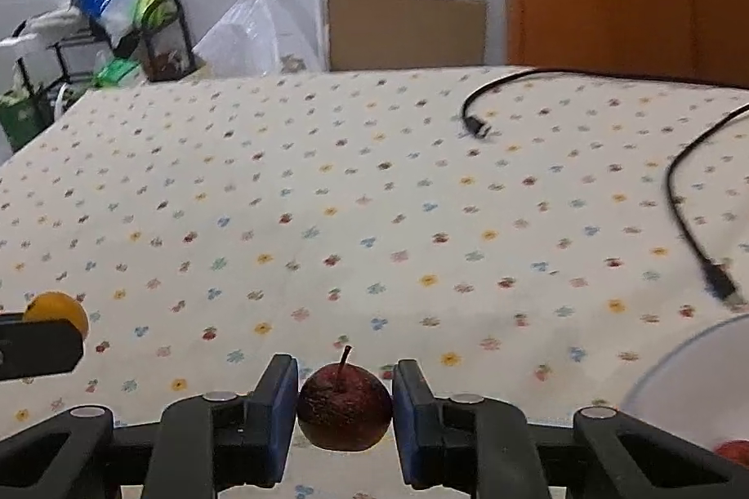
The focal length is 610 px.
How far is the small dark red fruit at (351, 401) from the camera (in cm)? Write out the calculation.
Actual size ≈ 1.9 cm
Edge pixels: (308, 437), (379, 380)
Apparent size = √((379 - 308)² + (437 - 380)²) = 91 px
Depth = focal length × actual size / apparent size = 610 × 1.9 / 91 = 12.7 cm
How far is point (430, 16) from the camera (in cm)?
157.0
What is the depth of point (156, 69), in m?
1.792
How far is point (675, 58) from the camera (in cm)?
54.6
